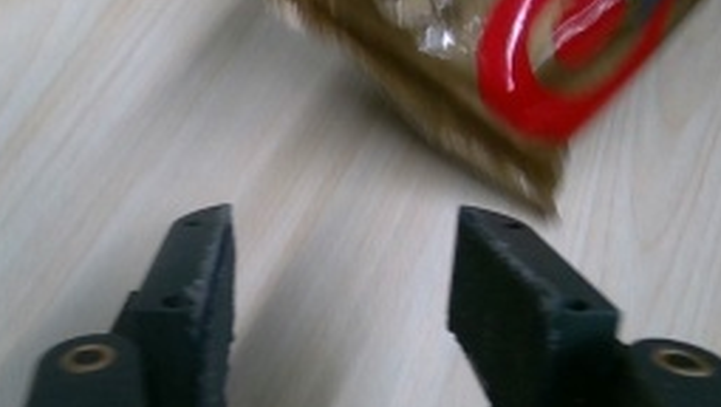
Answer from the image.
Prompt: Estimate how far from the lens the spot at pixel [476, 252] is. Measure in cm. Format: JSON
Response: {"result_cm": 9.3}

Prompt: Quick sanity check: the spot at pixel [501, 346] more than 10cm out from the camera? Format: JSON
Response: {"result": false}

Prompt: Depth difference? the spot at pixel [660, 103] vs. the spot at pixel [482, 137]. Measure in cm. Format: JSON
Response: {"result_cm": 4.9}

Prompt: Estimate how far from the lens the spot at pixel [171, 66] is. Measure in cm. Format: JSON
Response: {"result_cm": 15.1}

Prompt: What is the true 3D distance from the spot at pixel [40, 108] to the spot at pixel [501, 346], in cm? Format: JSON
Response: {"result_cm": 11.4}

